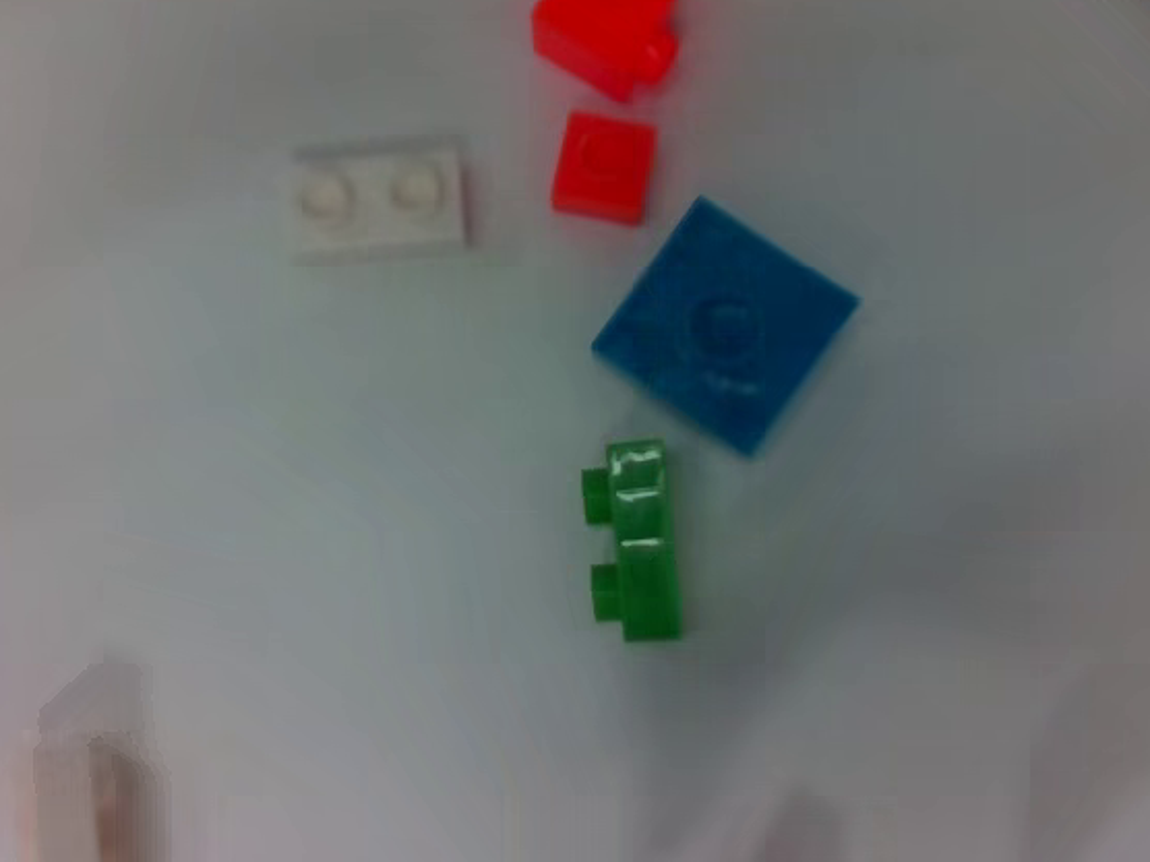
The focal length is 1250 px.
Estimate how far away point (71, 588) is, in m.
0.215
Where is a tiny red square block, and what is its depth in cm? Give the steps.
Location: (604, 170)
Edges: (595, 215), (613, 119)
Size in the image = sqrt((613 - 595)^2 + (215 - 119)^2) = 98 px
Physical size: about 1.7 cm
Depth = focal length * physical size / size in the image = 1250 * 1.7 / 98 = 21.7 cm
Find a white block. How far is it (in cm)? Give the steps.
Location: (373, 199)
Edges: (291, 206), (462, 194)
Size in the image = sqrt((462 - 291)^2 + (206 - 194)^2) = 171 px
Physical size: about 3.1 cm
Depth = focal length * physical size / size in the image = 1250 * 3.1 / 171 = 22.7 cm
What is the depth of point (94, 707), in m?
0.211
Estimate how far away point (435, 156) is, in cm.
22.0
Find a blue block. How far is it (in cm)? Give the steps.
Location: (722, 325)
Edges: (645, 270), (804, 379)
Size in the image = sqrt((804 - 645)^2 + (379 - 270)^2) = 193 px
Physical size: about 3.2 cm
Depth = focal length * physical size / size in the image = 1250 * 3.2 / 193 = 20.7 cm
